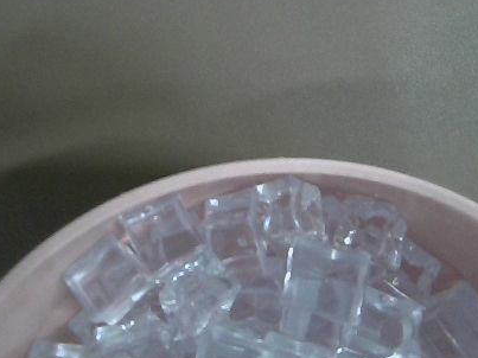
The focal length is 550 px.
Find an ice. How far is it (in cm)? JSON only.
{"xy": [107, 280], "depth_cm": 18.9}
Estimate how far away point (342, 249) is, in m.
0.182
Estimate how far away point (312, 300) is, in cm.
18.1
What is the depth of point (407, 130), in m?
0.237
